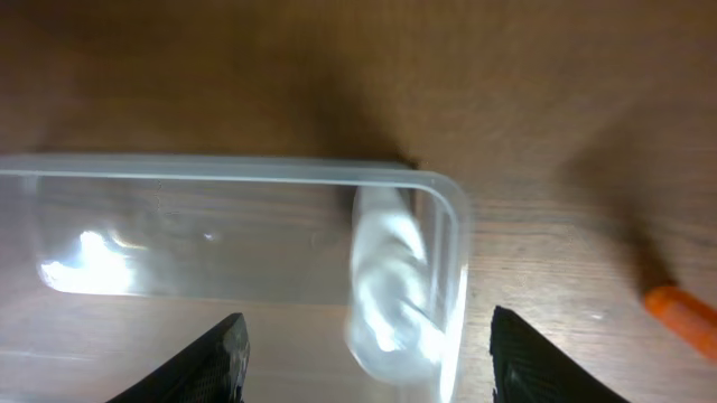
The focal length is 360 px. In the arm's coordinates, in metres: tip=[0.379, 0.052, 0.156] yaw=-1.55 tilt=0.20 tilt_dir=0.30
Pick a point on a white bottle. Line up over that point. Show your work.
White bottle: at (385, 279)
Where the gripper would land: (363, 254)
Gap right in the picture ≈ 0.009 m
Gap up in the picture ≈ -0.007 m
Picture right, in the arm's axes = (cos(yaw), sin(yaw)) = (cos(-1.55), sin(-1.55)) = (0.021, -1.000)
Picture up, in the arm's axes = (-sin(yaw), cos(yaw)) = (1.000, 0.021)
Move = gap right × picture right + gap up × picture up = 0.009 × (0.021, -1.000) + (-0.007) × (1.000, 0.021) = (-0.007, -0.009) m
Target = tip + move = (0.379, 0.052) + (-0.007, -0.009) = (0.372, 0.043) m
Distance to move = √((-0.007)² + (-0.009)²) = 0.011 m
Lined up to begin with (within 0.02 m)? 0.011 < 0.02, so yes
